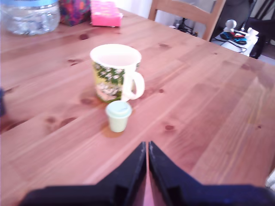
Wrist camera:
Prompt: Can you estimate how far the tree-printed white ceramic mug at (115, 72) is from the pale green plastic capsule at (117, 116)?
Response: 7.2cm

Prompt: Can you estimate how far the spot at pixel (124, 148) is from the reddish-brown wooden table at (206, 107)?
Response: 18.7cm

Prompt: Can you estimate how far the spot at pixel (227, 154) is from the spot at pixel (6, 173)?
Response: 29.4cm

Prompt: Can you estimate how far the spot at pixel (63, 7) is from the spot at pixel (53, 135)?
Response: 43.8cm

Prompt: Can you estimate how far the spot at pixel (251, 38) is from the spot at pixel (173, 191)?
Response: 194.4cm

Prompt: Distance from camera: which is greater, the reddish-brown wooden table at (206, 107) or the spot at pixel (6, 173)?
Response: the reddish-brown wooden table at (206, 107)

